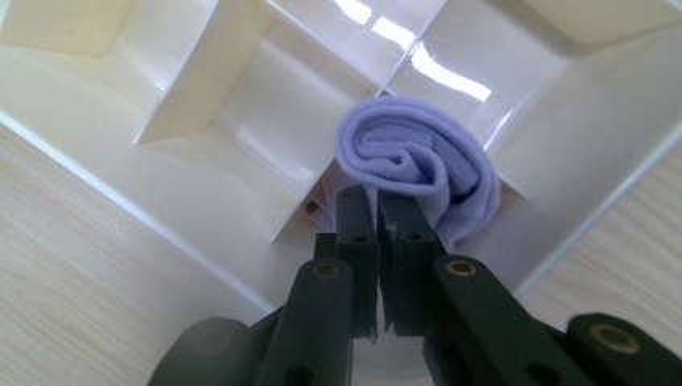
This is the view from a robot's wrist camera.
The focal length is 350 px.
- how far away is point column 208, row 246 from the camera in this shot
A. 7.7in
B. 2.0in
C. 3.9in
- C. 3.9in
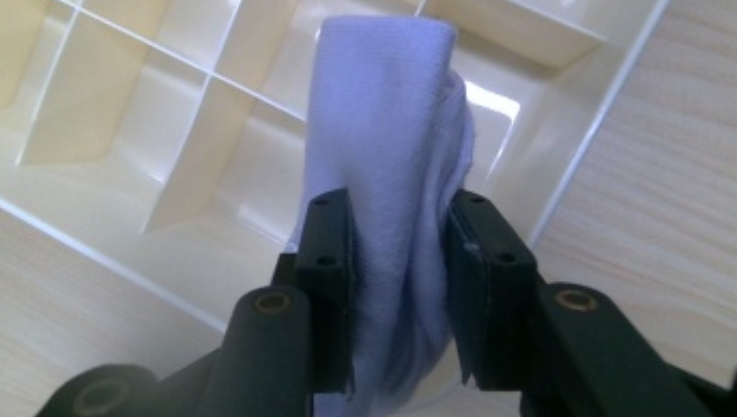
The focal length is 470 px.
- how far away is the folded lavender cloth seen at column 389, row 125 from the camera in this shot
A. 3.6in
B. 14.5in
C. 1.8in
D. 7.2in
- A. 3.6in
